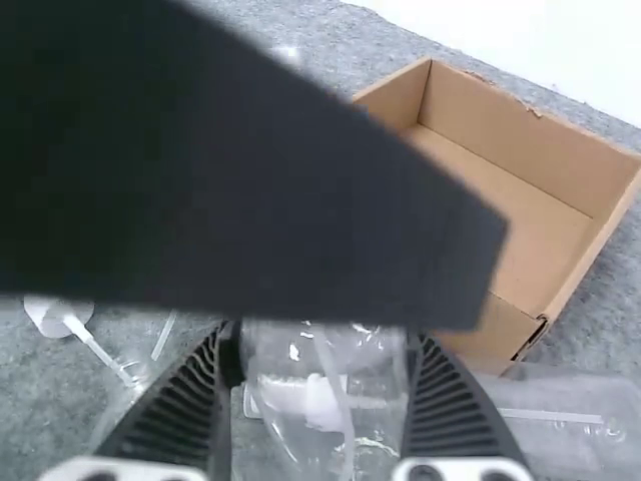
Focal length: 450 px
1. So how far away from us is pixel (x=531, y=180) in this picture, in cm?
~36.3 cm
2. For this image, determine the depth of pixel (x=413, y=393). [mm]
~102 mm
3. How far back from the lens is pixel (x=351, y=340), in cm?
~13.0 cm
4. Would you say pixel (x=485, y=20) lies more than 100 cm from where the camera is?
no
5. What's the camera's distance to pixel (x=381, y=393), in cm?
~12.8 cm
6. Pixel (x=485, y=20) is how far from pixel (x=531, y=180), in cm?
~23.4 cm
